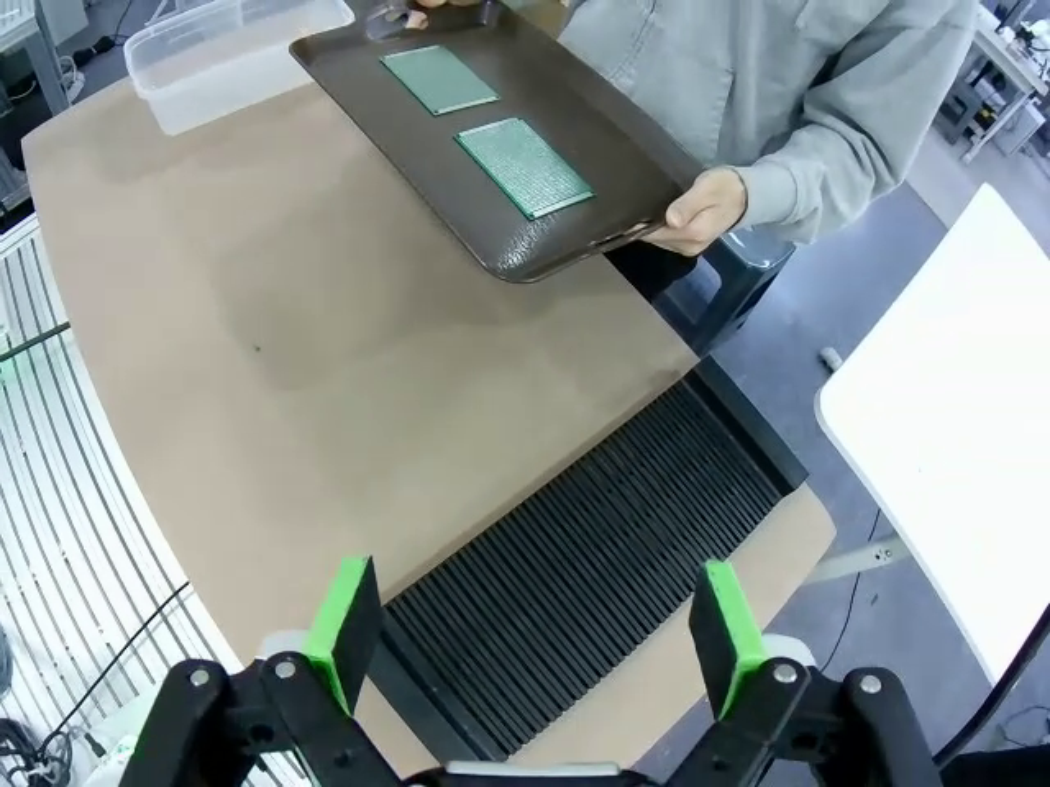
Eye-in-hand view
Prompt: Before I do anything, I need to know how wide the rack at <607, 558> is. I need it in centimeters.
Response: around 17.8 centimeters

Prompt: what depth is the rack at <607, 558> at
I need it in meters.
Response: around 0.553 meters

